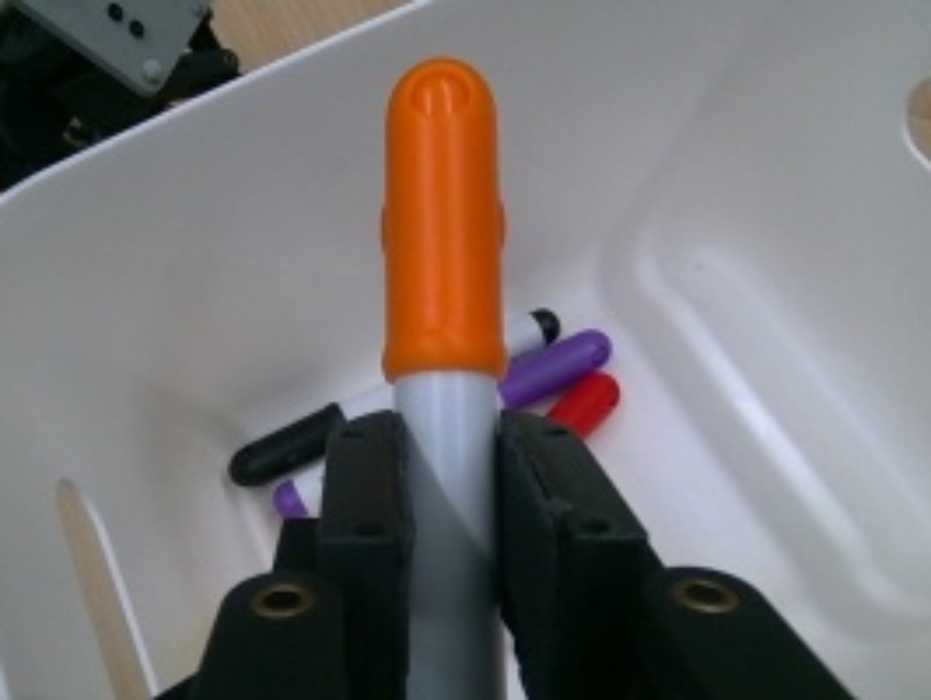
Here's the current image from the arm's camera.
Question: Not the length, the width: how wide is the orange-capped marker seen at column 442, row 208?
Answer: Around 17 millimeters across.

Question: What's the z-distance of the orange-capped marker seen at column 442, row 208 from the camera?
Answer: About 103 millimeters from the camera.

